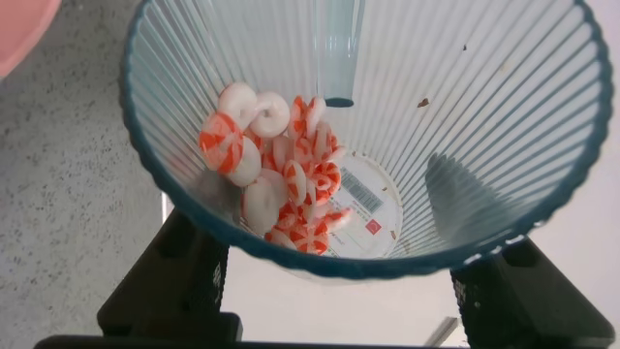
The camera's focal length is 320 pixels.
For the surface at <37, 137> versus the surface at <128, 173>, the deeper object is the surface at <128, 173>.
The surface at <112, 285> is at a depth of 323 millimeters.
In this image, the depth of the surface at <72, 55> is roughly 196 millimeters.
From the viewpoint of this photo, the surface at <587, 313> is 66 millimeters away.
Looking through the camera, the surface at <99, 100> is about 229 millimeters away.
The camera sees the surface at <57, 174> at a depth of 212 millimeters.
